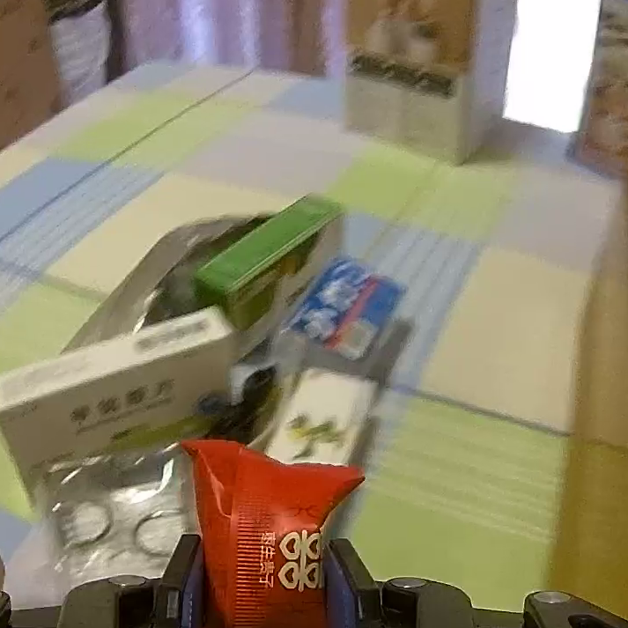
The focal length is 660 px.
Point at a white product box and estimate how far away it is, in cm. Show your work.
Location: (145, 388)
Edges: (3, 436), (235, 359)
Size in pixels = sqrt((235 - 3)**2 + (436 - 359)**2) = 244 px
Actual size ~ 12.1 cm
Distance from the camera = focal length * actual size / size in pixels = 660 * 12.1 / 244 = 32.7 cm
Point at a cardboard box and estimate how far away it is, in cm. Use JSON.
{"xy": [430, 23], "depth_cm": 49.6}
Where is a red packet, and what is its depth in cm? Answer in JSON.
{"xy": [263, 512], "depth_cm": 13.7}
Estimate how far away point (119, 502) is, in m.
0.314
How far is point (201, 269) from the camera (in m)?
0.379
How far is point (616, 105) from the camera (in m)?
0.516
